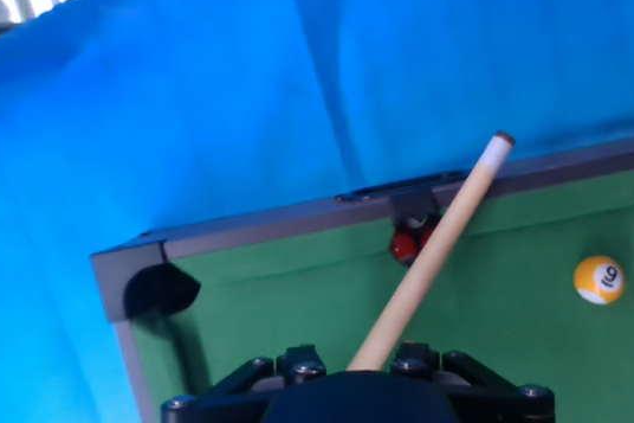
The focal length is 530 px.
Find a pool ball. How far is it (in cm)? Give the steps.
Pixel: (599, 279)
Edge pixels: (599, 256), (599, 303)
Apparent size = 303 − 256 = 47 px
Physical size ≈ 2.5 cm
Distance = focal length × physical size / apparent size = 530 × 2.5 / 47 = 28.2 cm
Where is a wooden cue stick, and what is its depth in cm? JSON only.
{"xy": [386, 332], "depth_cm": 27.9}
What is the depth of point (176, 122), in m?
0.343
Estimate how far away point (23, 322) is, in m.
0.361
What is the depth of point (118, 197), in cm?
35.0
